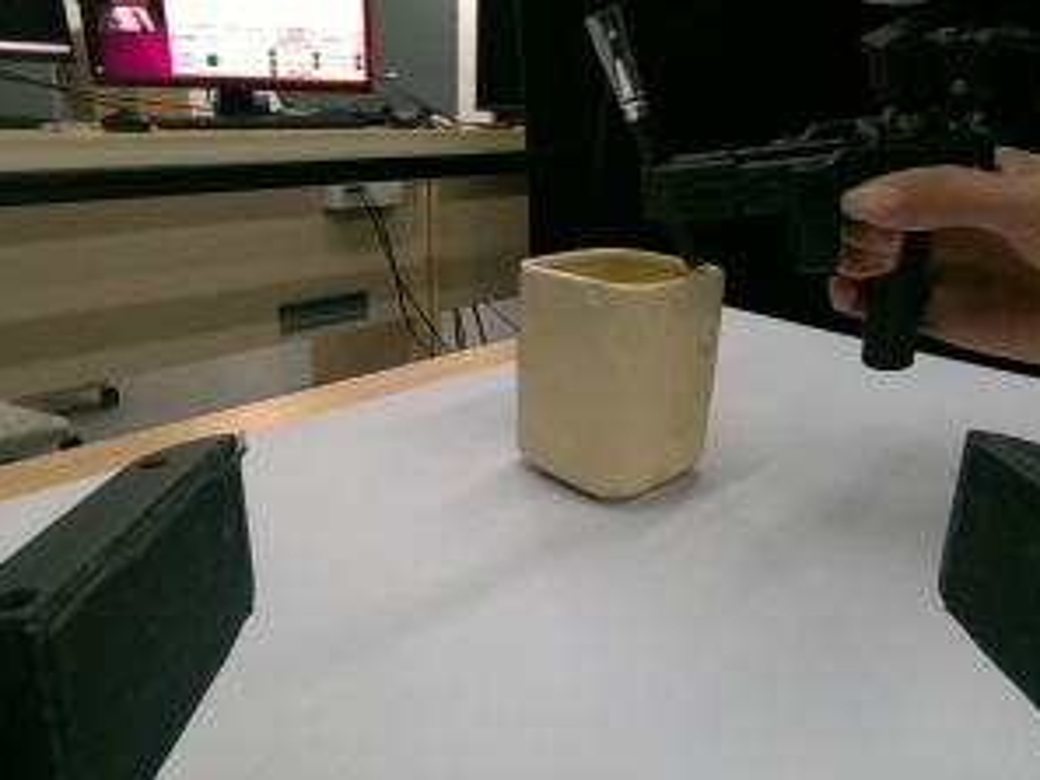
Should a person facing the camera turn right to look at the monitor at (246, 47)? yes
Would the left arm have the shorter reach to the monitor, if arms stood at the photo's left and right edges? yes
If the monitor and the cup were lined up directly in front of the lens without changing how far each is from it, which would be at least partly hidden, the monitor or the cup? the monitor
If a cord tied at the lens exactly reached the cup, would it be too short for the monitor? yes
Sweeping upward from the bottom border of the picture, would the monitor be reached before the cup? no
